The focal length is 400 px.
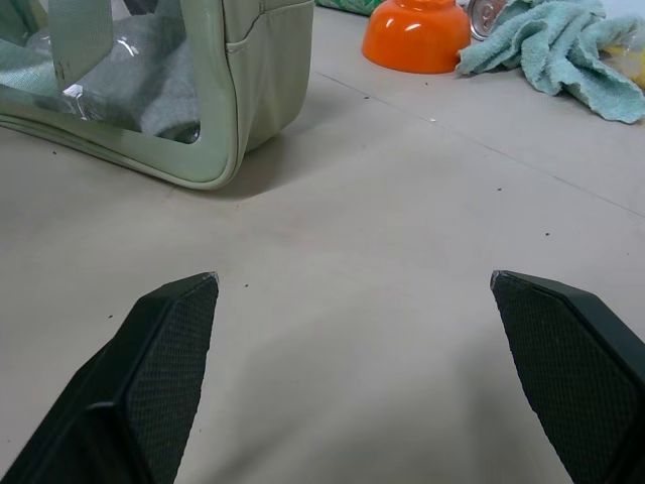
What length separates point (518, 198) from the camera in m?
0.233

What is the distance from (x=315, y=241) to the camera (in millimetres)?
197

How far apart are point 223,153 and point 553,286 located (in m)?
0.155

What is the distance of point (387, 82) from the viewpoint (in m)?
0.356

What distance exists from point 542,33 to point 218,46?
0.322 meters

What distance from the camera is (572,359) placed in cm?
7.0

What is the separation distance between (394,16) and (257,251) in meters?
0.301

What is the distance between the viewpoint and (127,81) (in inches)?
7.80

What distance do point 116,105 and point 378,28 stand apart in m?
0.277

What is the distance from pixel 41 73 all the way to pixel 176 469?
0.744 ft

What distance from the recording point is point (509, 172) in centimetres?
25.3

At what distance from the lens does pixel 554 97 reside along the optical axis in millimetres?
342

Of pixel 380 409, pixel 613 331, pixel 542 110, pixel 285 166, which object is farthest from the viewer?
pixel 542 110

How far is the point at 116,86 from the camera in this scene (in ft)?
0.655

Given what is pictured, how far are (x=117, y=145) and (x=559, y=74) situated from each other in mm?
342

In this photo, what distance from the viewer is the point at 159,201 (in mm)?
214

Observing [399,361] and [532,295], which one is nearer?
[532,295]

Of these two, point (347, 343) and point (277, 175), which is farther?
point (277, 175)

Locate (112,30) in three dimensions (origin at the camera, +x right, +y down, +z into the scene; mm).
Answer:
(-98, -100, 189)

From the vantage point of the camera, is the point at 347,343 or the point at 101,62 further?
the point at 101,62

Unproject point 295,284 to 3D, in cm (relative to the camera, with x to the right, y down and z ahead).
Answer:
(-1.0, 1.9, 17.6)

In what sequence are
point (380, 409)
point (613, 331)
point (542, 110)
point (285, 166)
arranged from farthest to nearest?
point (542, 110), point (285, 166), point (380, 409), point (613, 331)

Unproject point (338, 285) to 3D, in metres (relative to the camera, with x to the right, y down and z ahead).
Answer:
(0.008, 0.020, 0.176)
